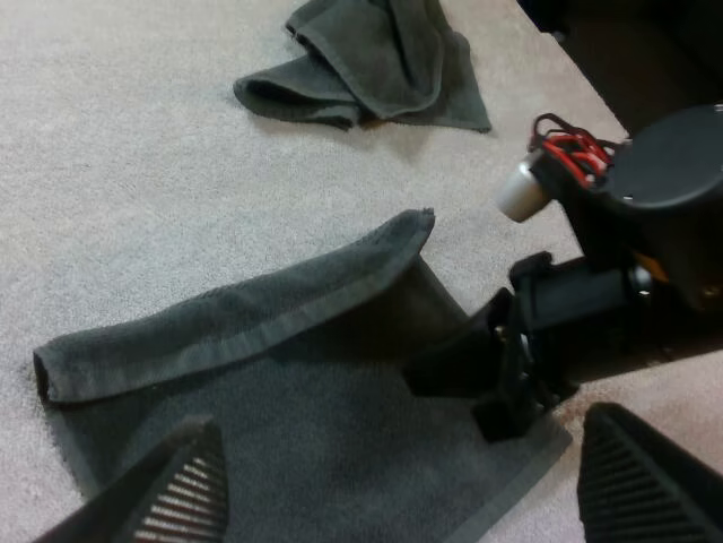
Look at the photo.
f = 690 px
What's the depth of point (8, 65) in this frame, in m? ~0.527 m
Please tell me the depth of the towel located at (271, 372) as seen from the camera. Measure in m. ~0.462 m
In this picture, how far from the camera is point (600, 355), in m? ~0.328 m
